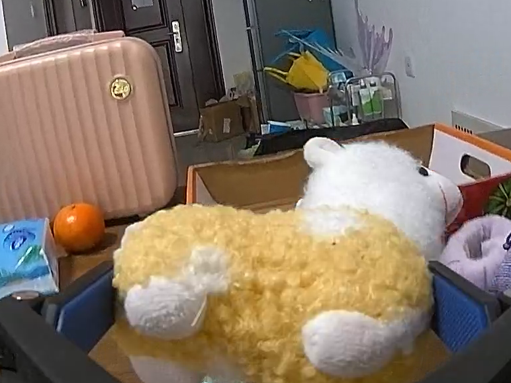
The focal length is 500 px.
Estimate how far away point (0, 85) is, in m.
0.55
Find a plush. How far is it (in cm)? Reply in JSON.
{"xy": [308, 303], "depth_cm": 11.5}
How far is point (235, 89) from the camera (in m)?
4.88
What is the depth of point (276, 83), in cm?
315.7
